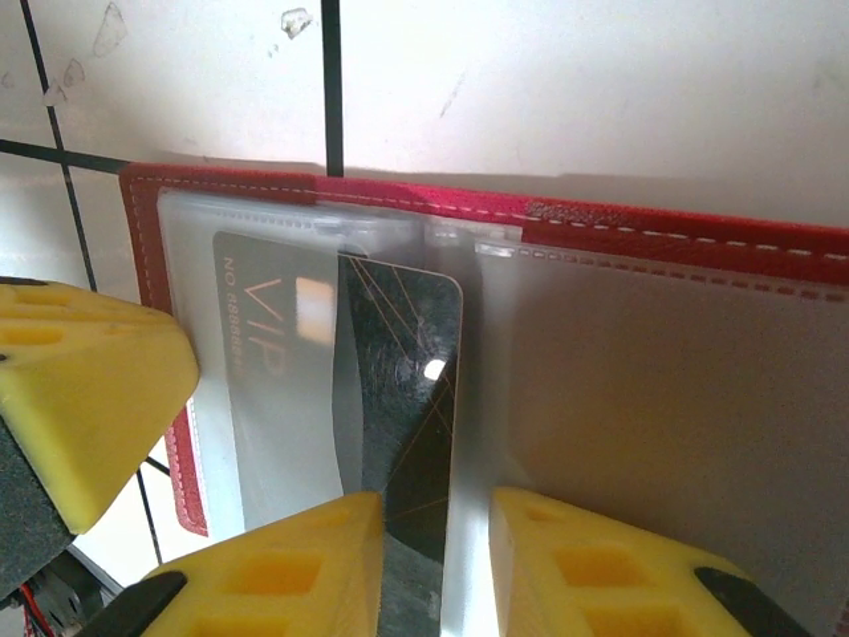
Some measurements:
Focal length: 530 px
Q: How far would my fingertips travel in a straight line to get to the card holder at (x=655, y=361)? No need to be exact. Answer in a sentence.
A: The gap is 0.05 m.
